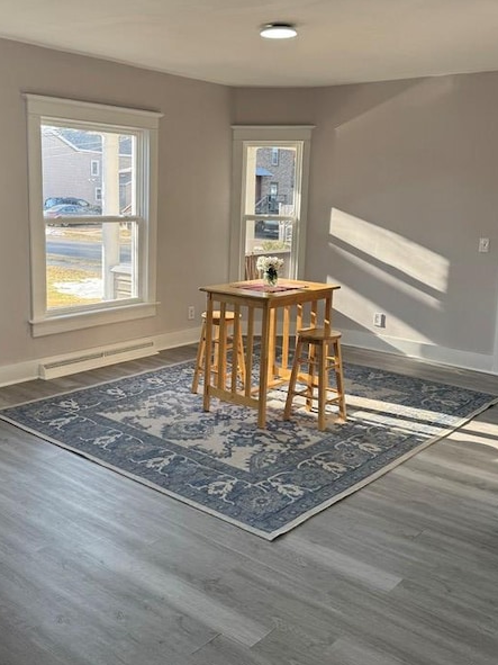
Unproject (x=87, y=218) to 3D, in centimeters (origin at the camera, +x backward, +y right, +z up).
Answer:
(-533, -132, 93)

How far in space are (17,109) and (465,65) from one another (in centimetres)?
350

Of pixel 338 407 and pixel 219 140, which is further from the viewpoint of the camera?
pixel 219 140

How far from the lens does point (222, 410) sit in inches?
178

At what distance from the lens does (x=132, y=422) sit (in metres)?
4.20

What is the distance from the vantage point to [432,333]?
6146 millimetres

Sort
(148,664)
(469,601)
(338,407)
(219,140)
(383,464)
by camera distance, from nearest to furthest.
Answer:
(148,664)
(469,601)
(383,464)
(338,407)
(219,140)

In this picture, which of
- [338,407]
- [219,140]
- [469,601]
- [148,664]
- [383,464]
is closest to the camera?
[148,664]

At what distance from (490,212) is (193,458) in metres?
3.49

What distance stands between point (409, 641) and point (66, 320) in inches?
146

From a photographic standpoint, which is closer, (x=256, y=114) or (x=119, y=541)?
(x=119, y=541)

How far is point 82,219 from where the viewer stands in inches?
208

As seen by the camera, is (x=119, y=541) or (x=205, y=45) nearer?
(x=119, y=541)

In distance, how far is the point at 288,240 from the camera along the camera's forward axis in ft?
22.0

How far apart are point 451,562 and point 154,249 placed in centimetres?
389

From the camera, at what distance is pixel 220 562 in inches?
108

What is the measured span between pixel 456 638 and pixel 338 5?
3.03 meters

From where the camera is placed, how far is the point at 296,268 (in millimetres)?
6734

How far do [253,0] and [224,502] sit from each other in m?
2.58

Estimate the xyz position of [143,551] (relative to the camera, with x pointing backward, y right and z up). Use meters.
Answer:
(-2.77, -0.44, -0.90)

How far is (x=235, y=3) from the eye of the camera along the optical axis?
3534 mm

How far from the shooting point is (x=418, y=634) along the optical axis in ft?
7.81

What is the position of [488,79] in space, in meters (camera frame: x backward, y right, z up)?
(-5.53, 1.97, 2.09)
